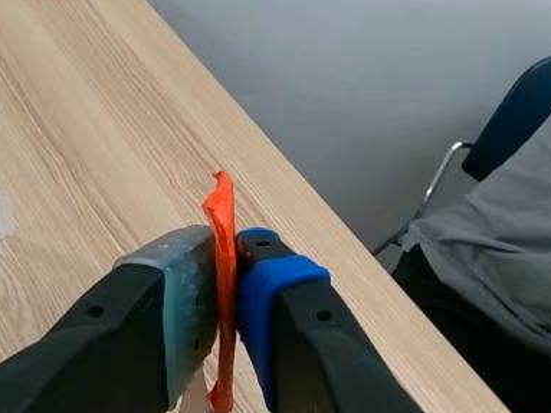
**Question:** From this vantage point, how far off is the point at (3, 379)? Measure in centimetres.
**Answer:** 6.9

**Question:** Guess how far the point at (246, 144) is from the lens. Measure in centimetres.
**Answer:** 62.2

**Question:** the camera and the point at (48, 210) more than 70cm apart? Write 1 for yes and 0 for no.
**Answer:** 0

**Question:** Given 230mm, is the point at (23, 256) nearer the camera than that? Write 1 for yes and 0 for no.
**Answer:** 0

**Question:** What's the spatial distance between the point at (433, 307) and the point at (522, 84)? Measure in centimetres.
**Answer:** 35.3

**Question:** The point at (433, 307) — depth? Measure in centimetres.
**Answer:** 77.6

